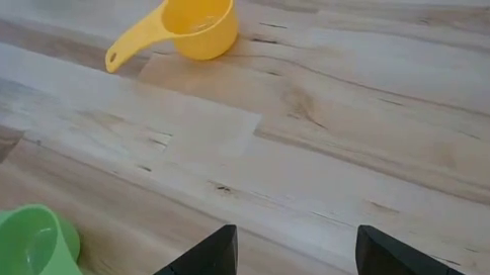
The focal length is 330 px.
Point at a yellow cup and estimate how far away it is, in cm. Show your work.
Pixel: (194, 21)
Opposite edges: (118, 39), (237, 23)
Apparent size = √((237 − 118)² + (39 − 23)²) = 120 px
Actual size ≈ 11.4 cm
Depth = focal length × actual size / apparent size = 330 × 11.4 / 120 = 31.4 cm
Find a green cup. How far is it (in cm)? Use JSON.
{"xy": [27, 251], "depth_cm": 26.7}
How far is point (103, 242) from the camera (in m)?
0.27
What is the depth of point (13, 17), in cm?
43.4
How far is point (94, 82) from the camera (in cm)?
34.9
